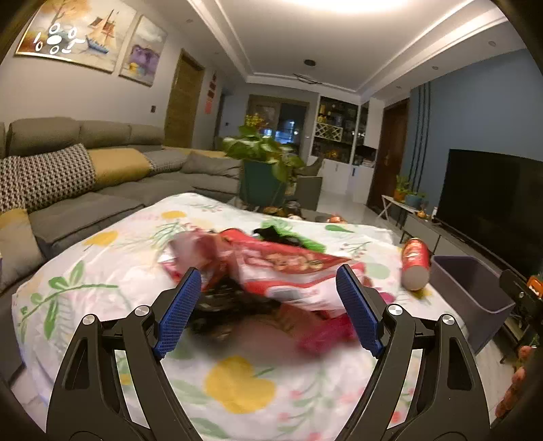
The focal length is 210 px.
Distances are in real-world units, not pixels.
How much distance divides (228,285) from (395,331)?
0.178 meters

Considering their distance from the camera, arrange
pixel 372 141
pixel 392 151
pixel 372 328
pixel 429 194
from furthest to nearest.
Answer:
pixel 372 141 → pixel 392 151 → pixel 429 194 → pixel 372 328

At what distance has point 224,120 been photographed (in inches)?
188.52

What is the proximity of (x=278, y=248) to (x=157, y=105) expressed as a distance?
107.82 inches

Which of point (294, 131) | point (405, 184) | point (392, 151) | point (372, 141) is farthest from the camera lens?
point (294, 131)

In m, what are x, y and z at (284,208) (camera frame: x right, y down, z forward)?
(0.072, -0.039, 0.965)

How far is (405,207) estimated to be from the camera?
7.268ft

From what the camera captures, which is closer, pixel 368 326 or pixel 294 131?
pixel 368 326

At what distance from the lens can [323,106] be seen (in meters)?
4.425

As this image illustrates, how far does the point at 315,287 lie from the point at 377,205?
414.8 cm

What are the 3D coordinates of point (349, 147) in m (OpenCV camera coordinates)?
(1.955, -1.690, 4.608)

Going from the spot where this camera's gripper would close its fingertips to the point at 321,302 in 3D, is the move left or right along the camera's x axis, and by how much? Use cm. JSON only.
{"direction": "right", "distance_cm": 4.9}

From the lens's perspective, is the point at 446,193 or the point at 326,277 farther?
the point at 446,193

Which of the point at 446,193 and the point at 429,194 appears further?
the point at 429,194

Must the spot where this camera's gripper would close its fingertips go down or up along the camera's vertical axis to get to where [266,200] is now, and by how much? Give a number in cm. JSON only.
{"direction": "up", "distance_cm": 8.9}

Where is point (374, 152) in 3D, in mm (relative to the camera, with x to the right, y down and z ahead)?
(2383, -1452, 4114)

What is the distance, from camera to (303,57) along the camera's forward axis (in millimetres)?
2902

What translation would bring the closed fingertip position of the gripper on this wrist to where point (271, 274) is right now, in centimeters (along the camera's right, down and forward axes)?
(0.2, 1.9, 5.8)

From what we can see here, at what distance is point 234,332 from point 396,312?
0.184 m

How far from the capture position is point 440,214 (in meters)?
1.708

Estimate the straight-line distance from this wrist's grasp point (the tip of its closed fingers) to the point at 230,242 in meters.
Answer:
0.093

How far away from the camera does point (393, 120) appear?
3283 millimetres

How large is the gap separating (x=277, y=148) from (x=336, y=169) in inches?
176.66

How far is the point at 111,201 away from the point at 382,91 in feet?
14.540

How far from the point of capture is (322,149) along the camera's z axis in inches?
186.34

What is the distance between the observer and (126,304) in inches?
7.35

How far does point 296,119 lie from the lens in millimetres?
4649
